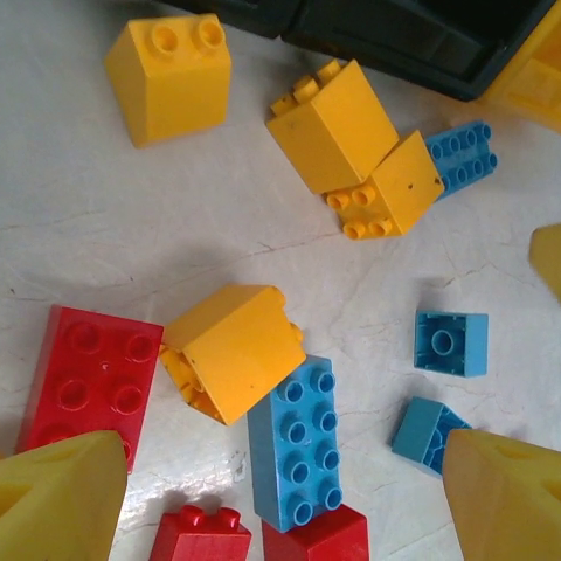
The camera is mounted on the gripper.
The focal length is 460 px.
Q: Is the yellow lego at (167,64) positioned on the right or on the left of the yellow brick at (331,127), as seen in the image?
A: left
Q: For a robot that picked up the red lego at (188,537), which way would it carry it to reach the yellow brick at (331,127), left or right in the frame?
A: right
Q: In the image, to move the red lego at (188,537) to the yellow brick at (331,127), is the direction down or up?
A: up
